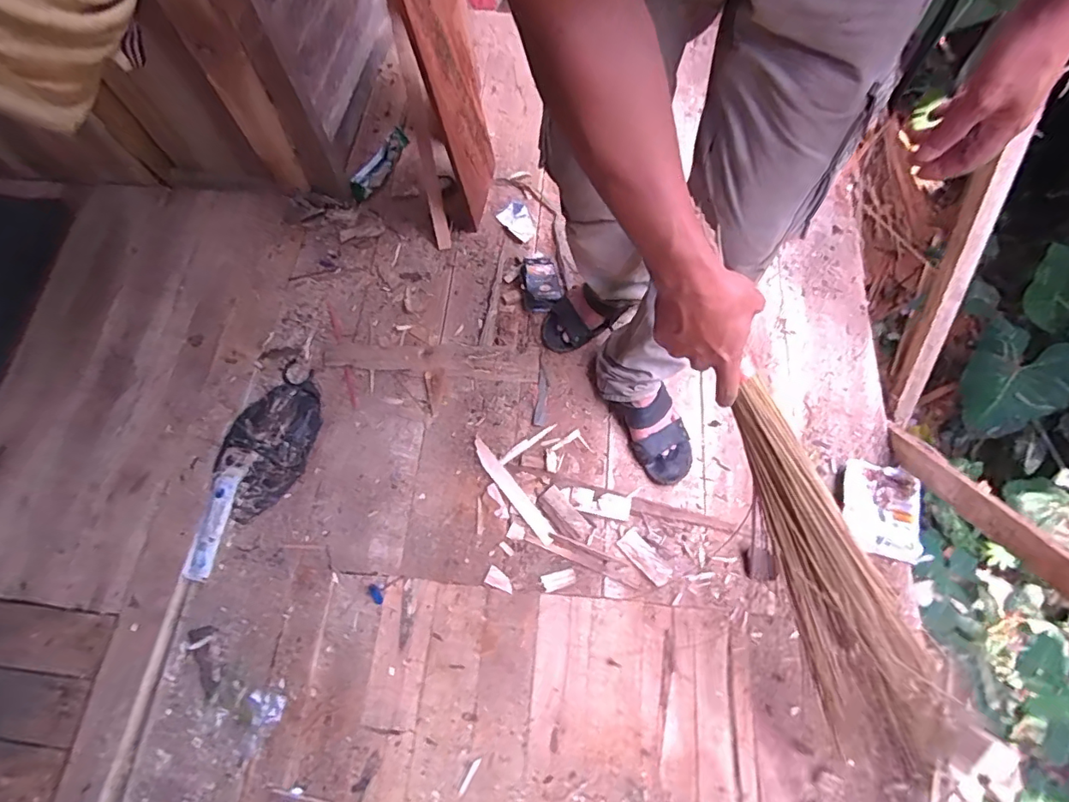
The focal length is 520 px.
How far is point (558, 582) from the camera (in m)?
0.885
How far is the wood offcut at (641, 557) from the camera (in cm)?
89.9
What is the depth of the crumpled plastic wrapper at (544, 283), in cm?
108.3
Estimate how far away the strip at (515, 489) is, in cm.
93.9
